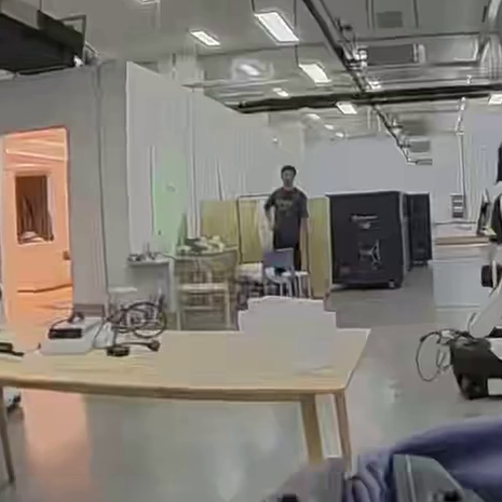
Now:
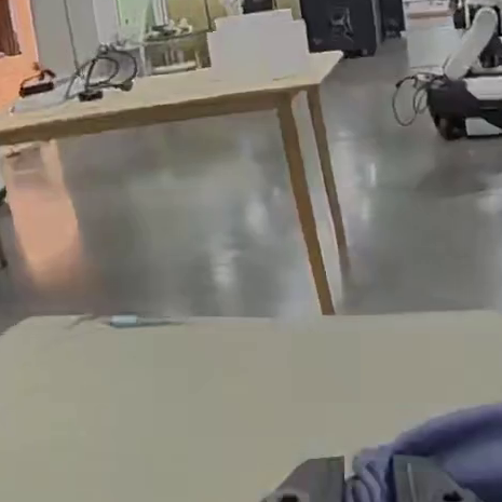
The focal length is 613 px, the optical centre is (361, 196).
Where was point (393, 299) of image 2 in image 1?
out of view
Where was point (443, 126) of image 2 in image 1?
[465, 385]
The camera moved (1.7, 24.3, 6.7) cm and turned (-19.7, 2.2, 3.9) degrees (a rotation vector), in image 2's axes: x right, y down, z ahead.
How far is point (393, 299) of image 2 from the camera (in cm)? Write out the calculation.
In image 1: out of view, so can't triangulate
Estimated depth: about 199.6 cm
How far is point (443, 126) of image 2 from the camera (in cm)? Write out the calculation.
In image 1: (465, 385)
Lens distortion: too large to triangulate
Estimated depth: about 371.3 cm
